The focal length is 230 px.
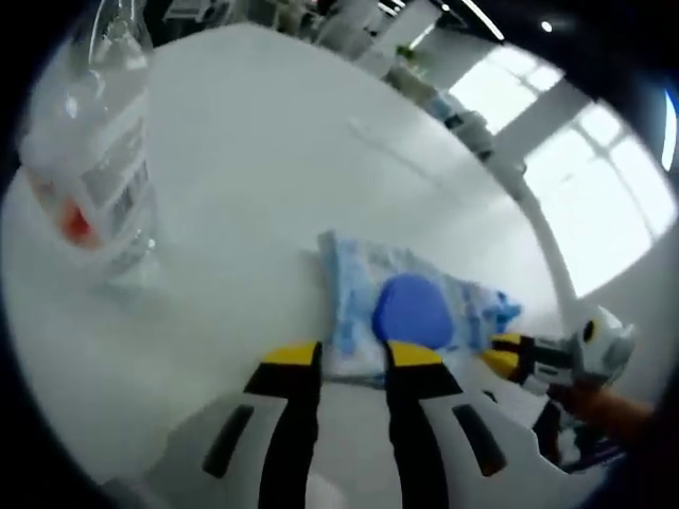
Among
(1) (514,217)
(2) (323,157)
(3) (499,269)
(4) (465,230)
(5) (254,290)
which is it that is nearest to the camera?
(5) (254,290)

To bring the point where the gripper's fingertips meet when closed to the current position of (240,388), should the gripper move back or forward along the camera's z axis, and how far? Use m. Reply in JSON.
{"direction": "back", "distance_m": 0.019}

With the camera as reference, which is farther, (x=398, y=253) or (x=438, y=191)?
(x=438, y=191)

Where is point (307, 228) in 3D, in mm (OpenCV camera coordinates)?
(-35, -18, 190)

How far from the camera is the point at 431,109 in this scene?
2.272 metres

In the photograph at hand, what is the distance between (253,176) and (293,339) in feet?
0.464

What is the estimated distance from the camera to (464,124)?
70.25 inches

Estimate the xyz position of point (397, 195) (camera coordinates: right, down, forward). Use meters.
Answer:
(0.067, -0.074, 0.300)

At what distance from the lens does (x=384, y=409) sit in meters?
0.147

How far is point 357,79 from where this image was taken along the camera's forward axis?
534 millimetres

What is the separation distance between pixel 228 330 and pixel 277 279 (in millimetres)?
51

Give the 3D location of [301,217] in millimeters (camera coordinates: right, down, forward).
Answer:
(-41, -27, 192)

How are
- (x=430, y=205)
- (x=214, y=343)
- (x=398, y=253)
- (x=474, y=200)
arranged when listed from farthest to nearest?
(x=474, y=200) → (x=430, y=205) → (x=398, y=253) → (x=214, y=343)

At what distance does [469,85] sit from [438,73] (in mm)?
896

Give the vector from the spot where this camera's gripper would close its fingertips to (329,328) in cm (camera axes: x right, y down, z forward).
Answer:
(-1.2, 0.8, 3.4)

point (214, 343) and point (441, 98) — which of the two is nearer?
point (214, 343)

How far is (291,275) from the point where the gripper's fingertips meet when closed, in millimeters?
63

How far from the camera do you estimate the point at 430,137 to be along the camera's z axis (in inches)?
23.45

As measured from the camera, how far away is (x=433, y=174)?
1.418ft

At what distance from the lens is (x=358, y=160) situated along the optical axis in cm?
28.8

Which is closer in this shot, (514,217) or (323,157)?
(323,157)

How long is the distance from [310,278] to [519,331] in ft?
1.580

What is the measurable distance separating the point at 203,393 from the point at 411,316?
174 mm

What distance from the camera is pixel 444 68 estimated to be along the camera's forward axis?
3203 millimetres

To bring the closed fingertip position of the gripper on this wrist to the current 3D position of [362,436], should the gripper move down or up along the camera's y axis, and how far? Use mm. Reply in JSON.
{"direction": "down", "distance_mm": 91}

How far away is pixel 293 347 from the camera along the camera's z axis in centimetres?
10.3

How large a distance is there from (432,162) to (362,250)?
0.390m
